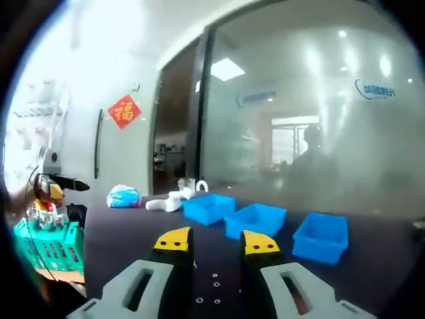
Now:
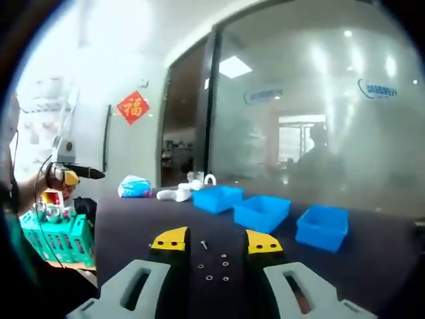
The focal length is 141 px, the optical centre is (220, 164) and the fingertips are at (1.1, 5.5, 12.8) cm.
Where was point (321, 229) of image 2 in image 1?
[319, 243]
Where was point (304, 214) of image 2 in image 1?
[301, 226]
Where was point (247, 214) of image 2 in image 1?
[240, 228]
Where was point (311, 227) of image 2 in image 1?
[308, 240]
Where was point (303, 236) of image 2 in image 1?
[300, 251]
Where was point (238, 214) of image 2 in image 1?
[231, 227]
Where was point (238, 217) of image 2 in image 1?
[231, 230]
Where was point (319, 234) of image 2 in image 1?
[317, 248]
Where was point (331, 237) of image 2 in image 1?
[329, 251]
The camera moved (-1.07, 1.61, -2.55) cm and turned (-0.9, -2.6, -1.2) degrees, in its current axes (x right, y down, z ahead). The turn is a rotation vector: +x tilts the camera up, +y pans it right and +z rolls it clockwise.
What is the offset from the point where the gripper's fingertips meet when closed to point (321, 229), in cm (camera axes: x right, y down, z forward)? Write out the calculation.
Match in image 1: (319, 243)
Lens distortion: too large to triangulate
Estimated depth: about 20.6 cm
Right of the camera: about 20.1 cm
Down from the camera: about 13.1 cm
Offset = (right, down, depth) - fingertips = (20.1, 13.1, 20.6) - (1.1, 5.5, 12.8) = (19.0, 7.6, 7.8) cm
Between the fingers? no
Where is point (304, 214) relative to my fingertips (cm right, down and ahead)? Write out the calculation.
Match in image 1: (301, 226)
Lens distortion: too large to triangulate
Estimated depth: about 27.7 cm
Right of the camera: about 20.0 cm
Down from the camera: about 12.1 cm
Offset = (right, down, depth) - fingertips = (20.0, 12.1, 27.7) - (1.1, 5.5, 12.8) = (18.9, 6.6, 14.9) cm
Between the fingers? no
